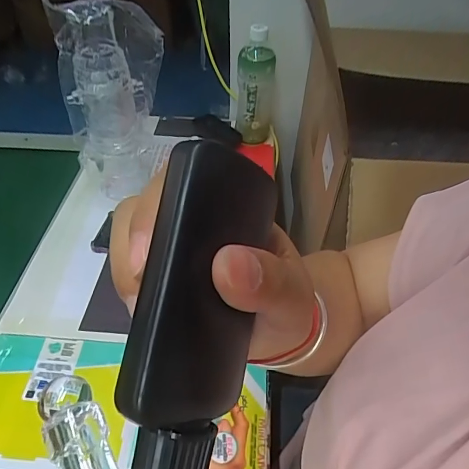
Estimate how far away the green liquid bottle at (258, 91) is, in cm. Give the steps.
Edges: (258, 23), (251, 144)
True span ≈ 21.1 cm
Span in the image = √((258 − 251)² + (144 − 23)²) = 121 px
Focal length ≈ 420 px
Depth = focal length × true span / span in the image = 420 × 21.1 / 121 = 73.2 cm
